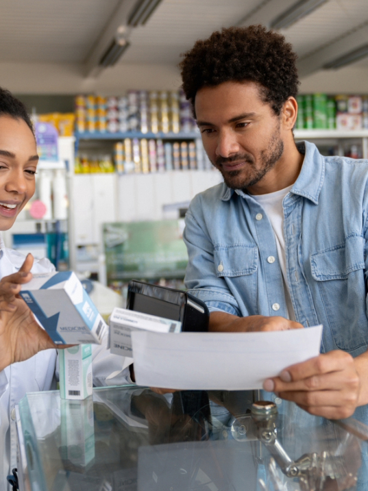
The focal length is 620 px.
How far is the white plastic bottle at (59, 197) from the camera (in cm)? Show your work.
Edges: (59, 169), (60, 219)
Actual size ~ 35.7 cm
Size in the image = sqrt((60 - 59)**2 + (219 - 169)**2) = 50 px
Distance = focal length * actual size / size in the image = 620 * 35.7 / 50 = 442.7 cm
